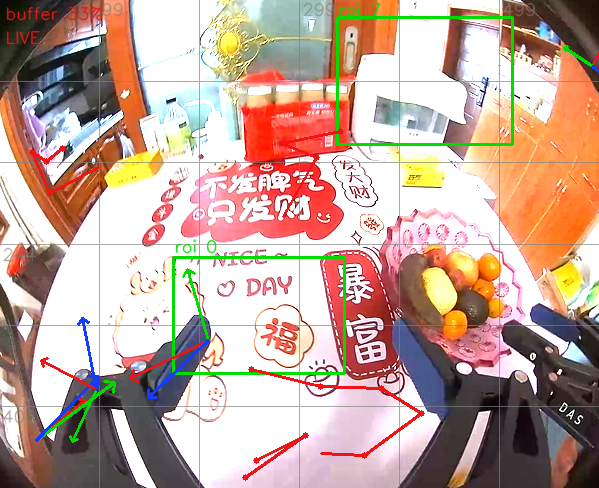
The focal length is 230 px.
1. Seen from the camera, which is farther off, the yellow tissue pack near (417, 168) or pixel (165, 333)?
the yellow tissue pack near (417, 168)
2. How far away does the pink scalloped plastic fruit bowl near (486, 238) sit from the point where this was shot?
approx. 33.0 cm
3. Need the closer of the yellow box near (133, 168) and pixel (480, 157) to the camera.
the yellow box near (133, 168)
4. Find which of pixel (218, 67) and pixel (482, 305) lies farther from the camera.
pixel (218, 67)
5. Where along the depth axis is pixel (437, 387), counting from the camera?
approx. 6.1 cm
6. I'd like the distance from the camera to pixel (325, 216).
approx. 44.3 cm
